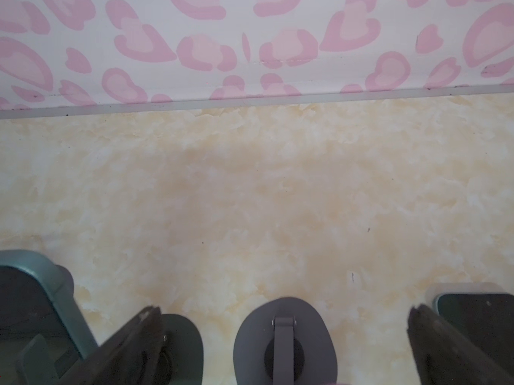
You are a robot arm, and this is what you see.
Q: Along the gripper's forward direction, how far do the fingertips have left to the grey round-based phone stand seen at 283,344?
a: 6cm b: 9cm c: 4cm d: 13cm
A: a
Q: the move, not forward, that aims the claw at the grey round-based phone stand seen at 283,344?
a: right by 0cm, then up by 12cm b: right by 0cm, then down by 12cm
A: b
